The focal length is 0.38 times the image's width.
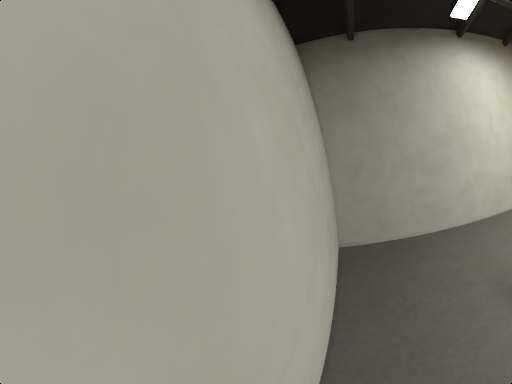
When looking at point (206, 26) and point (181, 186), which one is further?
point (206, 26)

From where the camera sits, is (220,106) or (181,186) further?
(220,106)

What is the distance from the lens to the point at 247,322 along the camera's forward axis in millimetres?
187

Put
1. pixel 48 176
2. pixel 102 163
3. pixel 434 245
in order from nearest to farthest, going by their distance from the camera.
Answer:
pixel 48 176 → pixel 102 163 → pixel 434 245

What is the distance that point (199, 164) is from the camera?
163 millimetres

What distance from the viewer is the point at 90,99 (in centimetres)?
7.3

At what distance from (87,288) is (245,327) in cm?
17.5

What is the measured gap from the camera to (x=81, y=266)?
0.062m

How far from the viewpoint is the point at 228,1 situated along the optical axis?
0.279 m

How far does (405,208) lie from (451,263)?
1.144 m

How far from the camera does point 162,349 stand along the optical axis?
0.289 feet

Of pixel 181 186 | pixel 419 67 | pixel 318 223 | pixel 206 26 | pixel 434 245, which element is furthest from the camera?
pixel 419 67

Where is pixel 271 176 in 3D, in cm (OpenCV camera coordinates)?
(2.6, -2.6, 32.7)

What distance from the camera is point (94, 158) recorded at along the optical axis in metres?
0.078

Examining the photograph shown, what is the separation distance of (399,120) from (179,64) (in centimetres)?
299.3

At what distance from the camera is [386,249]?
2.059 m

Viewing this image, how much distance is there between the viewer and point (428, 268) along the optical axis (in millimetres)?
1280

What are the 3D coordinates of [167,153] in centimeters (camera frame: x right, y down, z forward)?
(-6.5, -2.8, 13.0)

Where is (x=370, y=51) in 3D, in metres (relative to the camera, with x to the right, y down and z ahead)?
(1.788, -2.194, 2.061)

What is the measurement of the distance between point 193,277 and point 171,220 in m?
0.048

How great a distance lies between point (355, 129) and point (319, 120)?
0.542m

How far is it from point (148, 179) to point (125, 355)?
114 millimetres

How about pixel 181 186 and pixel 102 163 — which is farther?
pixel 181 186
